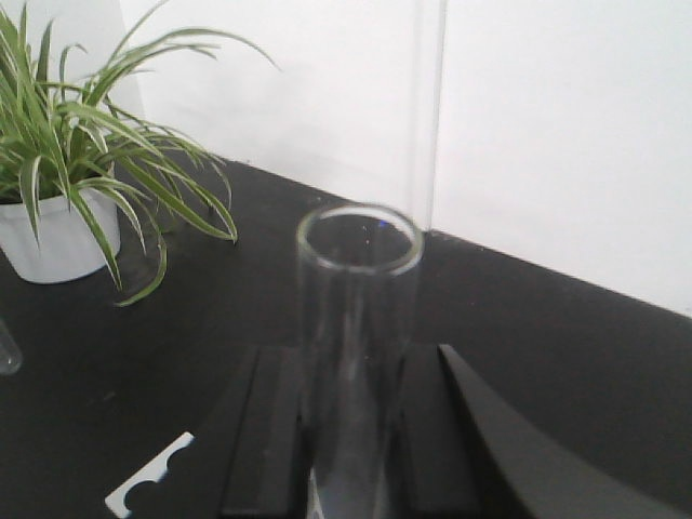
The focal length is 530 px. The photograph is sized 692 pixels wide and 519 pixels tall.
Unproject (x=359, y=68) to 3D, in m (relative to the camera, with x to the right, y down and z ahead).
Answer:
(0.019, -0.253, 0.775)

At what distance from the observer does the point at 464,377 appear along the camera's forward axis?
0.097m

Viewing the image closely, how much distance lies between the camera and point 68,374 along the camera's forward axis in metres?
0.576

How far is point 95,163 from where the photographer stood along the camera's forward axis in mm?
675

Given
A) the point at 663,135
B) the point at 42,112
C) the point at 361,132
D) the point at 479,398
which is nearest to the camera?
the point at 479,398

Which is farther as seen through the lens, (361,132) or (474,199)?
(361,132)

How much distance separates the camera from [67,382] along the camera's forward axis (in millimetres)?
567

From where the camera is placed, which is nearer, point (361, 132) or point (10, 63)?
point (10, 63)

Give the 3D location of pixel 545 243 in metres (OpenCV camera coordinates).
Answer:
(0.266, 0.001, 0.716)

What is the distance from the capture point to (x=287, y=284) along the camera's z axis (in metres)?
0.707

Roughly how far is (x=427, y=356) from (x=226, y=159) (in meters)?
1.018

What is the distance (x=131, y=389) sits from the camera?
0.557m

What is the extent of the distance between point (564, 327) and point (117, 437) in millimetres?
496

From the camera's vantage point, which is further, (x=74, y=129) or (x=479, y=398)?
(x=74, y=129)

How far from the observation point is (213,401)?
1.779ft

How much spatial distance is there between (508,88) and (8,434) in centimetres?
65.5

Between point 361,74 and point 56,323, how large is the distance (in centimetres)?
52.2

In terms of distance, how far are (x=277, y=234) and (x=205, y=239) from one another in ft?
0.351

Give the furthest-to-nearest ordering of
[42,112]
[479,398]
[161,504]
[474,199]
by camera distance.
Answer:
[474,199]
[42,112]
[479,398]
[161,504]

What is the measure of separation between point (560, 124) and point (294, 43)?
0.422 m

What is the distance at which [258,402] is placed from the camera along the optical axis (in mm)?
94

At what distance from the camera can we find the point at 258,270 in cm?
73.6

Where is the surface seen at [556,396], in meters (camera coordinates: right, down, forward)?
(0.212, 0.155, 0.543)
